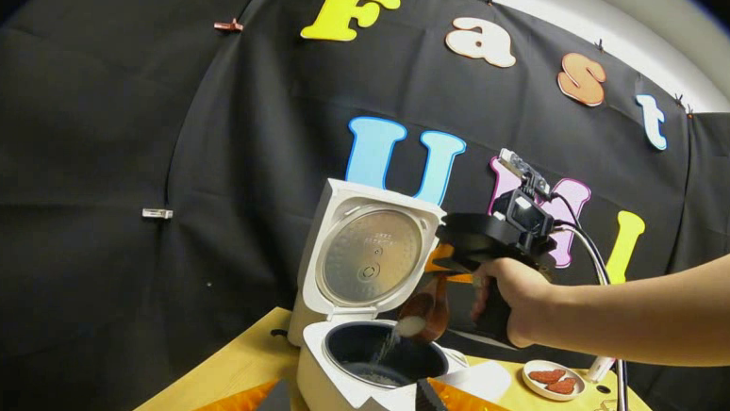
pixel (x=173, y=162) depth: 76 centimetres
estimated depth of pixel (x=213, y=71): 80 centimetres
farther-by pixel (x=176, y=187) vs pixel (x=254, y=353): 28 centimetres
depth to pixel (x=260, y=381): 41 centimetres
